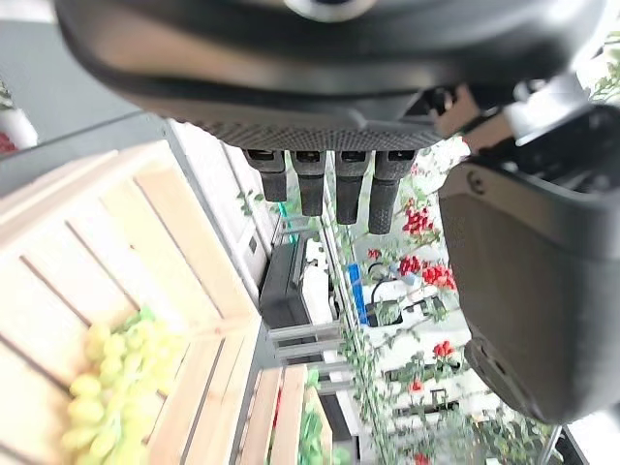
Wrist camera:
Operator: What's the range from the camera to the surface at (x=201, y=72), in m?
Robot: 0.049 metres
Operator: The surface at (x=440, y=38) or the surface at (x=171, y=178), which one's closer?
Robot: The surface at (x=440, y=38)
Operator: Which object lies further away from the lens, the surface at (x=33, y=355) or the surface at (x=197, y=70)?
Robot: The surface at (x=33, y=355)
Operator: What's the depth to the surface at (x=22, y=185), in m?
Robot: 0.321 metres
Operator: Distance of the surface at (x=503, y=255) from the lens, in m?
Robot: 0.065 metres
